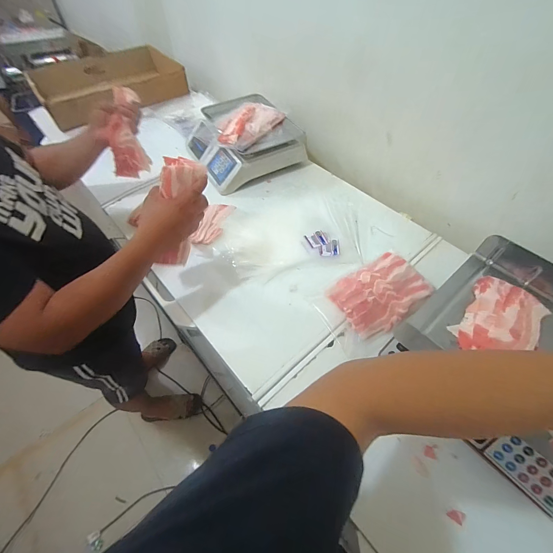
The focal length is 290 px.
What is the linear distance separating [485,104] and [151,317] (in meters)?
1.656

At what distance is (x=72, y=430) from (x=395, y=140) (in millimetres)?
1836

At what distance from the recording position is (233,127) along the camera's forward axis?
891 mm

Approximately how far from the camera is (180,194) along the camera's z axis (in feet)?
1.827

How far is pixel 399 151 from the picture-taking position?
2.796 ft

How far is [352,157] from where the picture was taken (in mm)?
989

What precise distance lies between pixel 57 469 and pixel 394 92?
1980 millimetres

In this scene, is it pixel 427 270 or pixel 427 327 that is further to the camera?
pixel 427 270

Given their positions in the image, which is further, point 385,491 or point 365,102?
point 365,102

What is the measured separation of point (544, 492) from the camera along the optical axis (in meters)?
0.429

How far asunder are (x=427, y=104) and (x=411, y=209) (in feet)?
0.934

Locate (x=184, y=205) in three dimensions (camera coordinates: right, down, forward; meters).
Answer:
(-0.181, -0.139, 0.572)

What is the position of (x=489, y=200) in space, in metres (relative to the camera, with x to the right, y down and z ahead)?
(0.530, -0.189, 0.721)

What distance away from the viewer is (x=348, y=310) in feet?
2.133

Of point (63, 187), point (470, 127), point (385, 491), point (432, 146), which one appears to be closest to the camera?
point (385, 491)

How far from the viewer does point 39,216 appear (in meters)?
0.594

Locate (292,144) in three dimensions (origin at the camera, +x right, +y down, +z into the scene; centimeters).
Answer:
(5.1, -41.9, 92.1)

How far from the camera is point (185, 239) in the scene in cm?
61.3

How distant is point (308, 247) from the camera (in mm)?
771

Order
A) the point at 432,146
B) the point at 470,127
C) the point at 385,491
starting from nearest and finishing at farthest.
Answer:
the point at 385,491
the point at 470,127
the point at 432,146

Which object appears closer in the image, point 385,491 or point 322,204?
point 385,491

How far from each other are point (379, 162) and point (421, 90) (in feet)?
0.724

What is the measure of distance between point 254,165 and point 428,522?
0.899 metres
